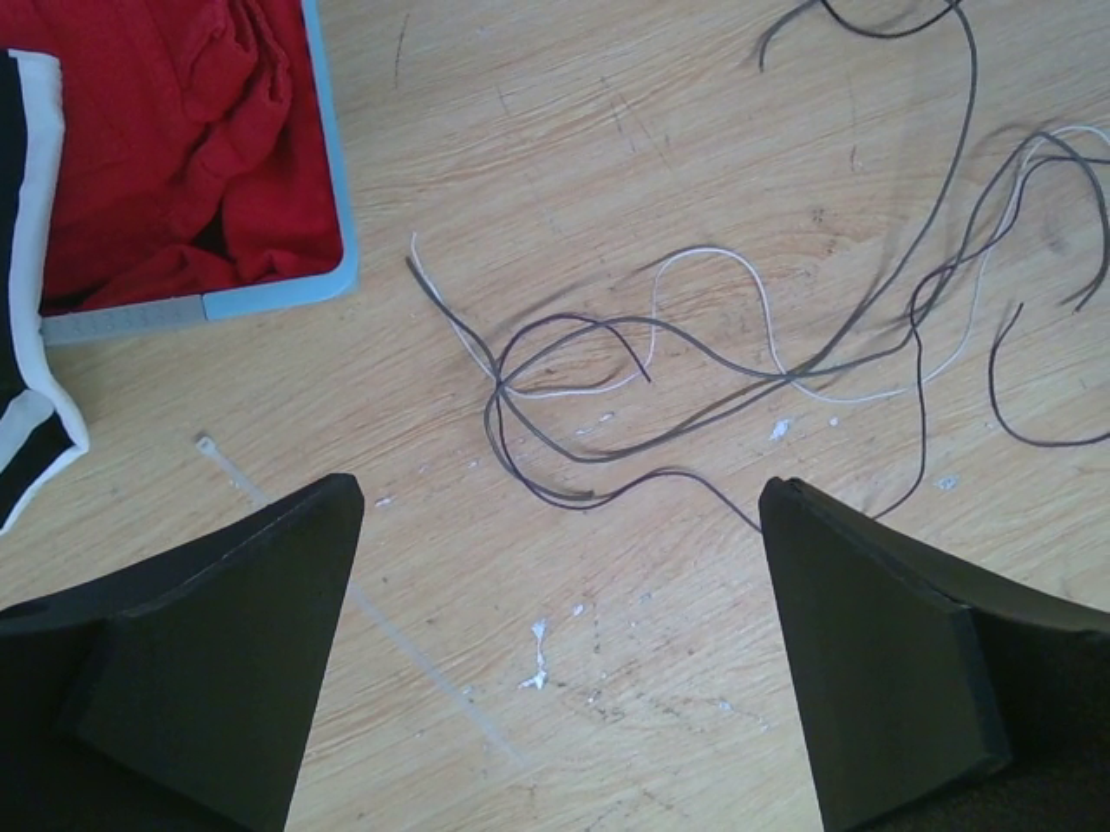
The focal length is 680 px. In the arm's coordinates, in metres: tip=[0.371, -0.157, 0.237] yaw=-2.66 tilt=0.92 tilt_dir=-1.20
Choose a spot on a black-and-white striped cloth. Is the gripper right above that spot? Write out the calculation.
Black-and-white striped cloth: pixel (44, 434)
Going straight down, the gripper lands at: (473, 460)
Error right in the image ≈ -0.210 m
Error up in the image ≈ 0.014 m
Image right, in the arm's axes = (cos(yaw), sin(yaw)) = (cos(-2.66), sin(-2.66)) = (-0.886, -0.463)
Image up, in the arm's axes = (-sin(yaw), cos(yaw)) = (0.463, -0.886)
Move = error right * image right + error up * image up = -0.210 * (-0.886, -0.463) + 0.014 * (0.463, -0.886) = (0.193, 0.085) m
Goal = tip + move = (0.371, -0.157) + (0.193, 0.085) = (0.564, -0.072) m
Length of the move = sqrt(0.193^2 + 0.085^2) = 0.211 m
Lined up (within 0.02 m)? 0.211 >= 0.02, so no
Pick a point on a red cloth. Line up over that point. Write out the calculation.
Red cloth: pixel (195, 134)
Going straight down, the gripper lands at: (473, 460)
Error right in the image ≈ -0.130 m
Error up in the image ≈ 0.151 m
Image right, in the arm's axes = (cos(yaw), sin(yaw)) = (cos(-2.66), sin(-2.66)) = (-0.886, -0.463)
Image up, in the arm's axes = (-sin(yaw), cos(yaw)) = (0.463, -0.886)
Move = error right * image right + error up * image up = -0.130 * (-0.886, -0.463) + 0.151 * (0.463, -0.886) = (0.185, -0.074) m
Goal = tip + move = (0.371, -0.157) + (0.185, -0.074) = (0.556, -0.231) m
Length of the move = sqrt(0.185^2 + (-0.074)^2) = 0.199 m
Lined up already (within 0.02 m)? 0.199 >= 0.02, so no
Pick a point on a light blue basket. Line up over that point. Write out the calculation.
Light blue basket: pixel (156, 316)
Going straight down, the gripper lands at: (473, 460)
Error right in the image ≈ -0.133 m
Error up in the image ≈ 0.063 m
Image right, in the arm's axes = (cos(yaw), sin(yaw)) = (cos(-2.66), sin(-2.66)) = (-0.886, -0.463)
Image up, in the arm's axes = (-sin(yaw), cos(yaw)) = (0.463, -0.886)
Move = error right * image right + error up * image up = -0.133 * (-0.886, -0.463) + 0.063 * (0.463, -0.886) = (0.147, 0.006) m
Goal = tip + move = (0.371, -0.157) + (0.147, 0.006) = (0.518, -0.151) m
Length of the move = sqrt(0.147^2 + 0.006^2) = 0.147 m
Lined up already (within 0.02 m)? 0.147 >= 0.02, so no
